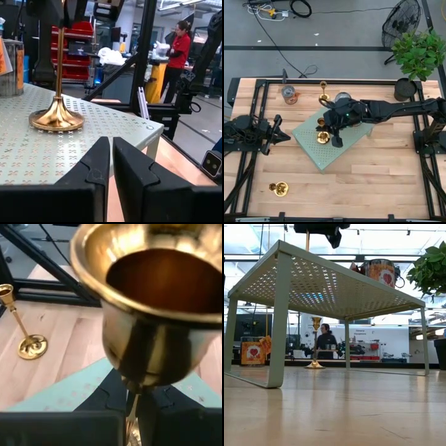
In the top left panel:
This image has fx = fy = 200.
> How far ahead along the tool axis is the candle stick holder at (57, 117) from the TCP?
about 125 millimeters
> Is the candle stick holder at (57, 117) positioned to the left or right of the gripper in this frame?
left
